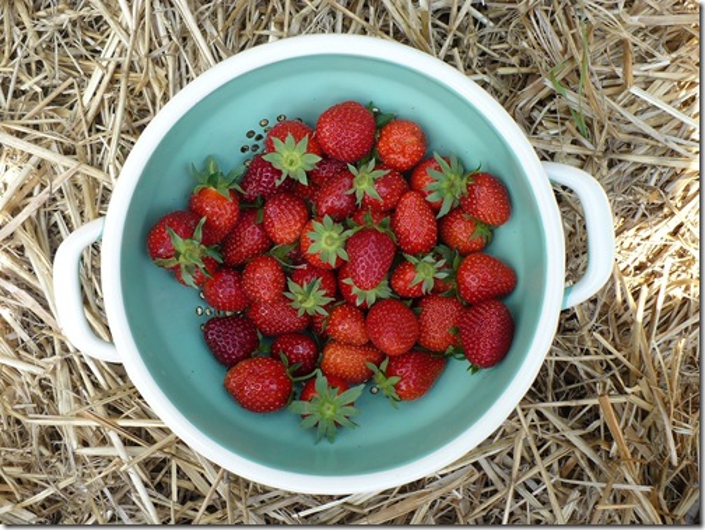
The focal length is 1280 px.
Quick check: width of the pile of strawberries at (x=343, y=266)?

I'd put it at 206 millimeters.

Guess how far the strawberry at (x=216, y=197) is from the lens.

Its depth is about 748 millimeters.

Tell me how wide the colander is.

Around 261 millimeters, I'd say.

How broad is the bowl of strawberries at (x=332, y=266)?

About 267 millimeters.

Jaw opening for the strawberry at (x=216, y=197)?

Maybe 28 millimeters.

